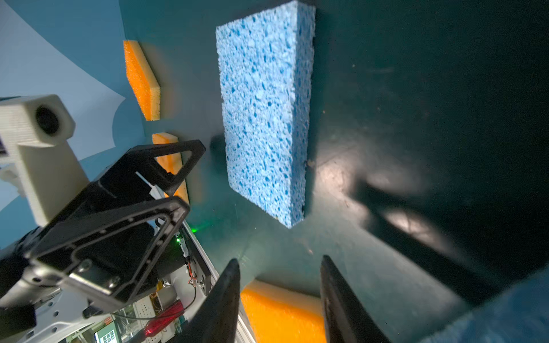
Question: If y coordinates were measured upward from the bottom edge of the photo, which of the orange sponge at (283, 312) or the blue sponge at (266, 51) would have the larger y? Return JSON.
Answer: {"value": "the blue sponge"}

Question: If the robot must leave behind whichever item appears nearer the top of the photo, which of the blue sponge at (266, 51) or the orange sponge at (283, 312) does it take? Return JSON.
Answer: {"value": "the orange sponge"}

